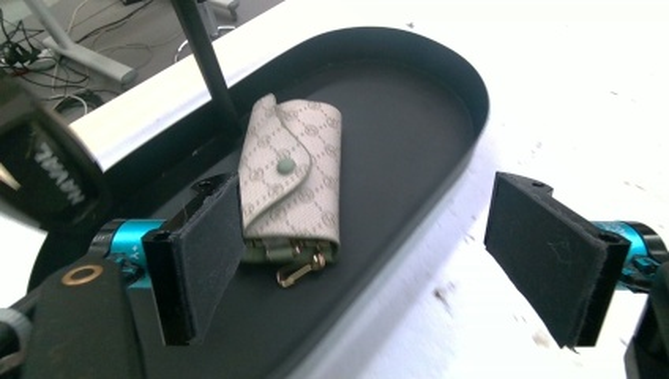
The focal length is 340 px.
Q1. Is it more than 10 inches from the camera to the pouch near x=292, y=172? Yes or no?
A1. No

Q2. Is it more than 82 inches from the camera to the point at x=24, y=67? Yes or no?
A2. No

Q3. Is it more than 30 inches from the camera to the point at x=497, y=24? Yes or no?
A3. No

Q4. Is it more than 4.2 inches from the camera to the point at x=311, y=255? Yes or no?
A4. Yes

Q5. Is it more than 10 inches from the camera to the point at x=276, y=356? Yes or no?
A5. No

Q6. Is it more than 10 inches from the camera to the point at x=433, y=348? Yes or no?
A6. No

